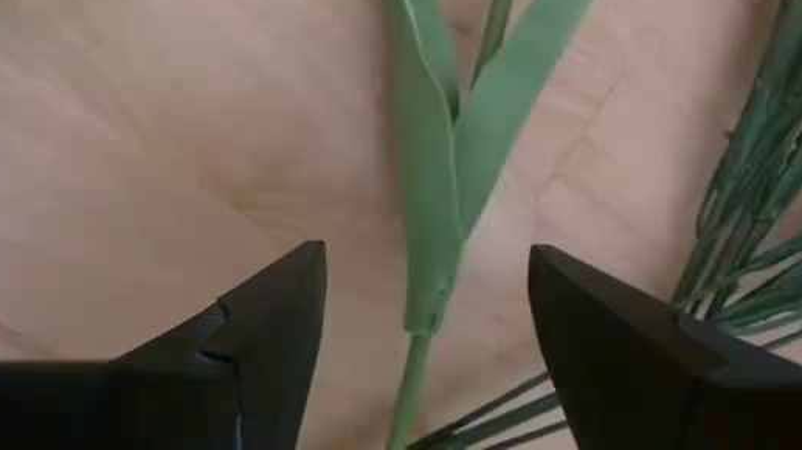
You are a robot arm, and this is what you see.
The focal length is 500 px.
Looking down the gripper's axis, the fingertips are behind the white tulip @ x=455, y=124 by 1 cm.
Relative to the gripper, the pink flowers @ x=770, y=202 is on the right.
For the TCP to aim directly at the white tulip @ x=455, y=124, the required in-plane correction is 0 cm right and 3 cm up.
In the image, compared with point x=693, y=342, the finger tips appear higher.
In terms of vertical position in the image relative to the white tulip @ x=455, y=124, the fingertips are further down.
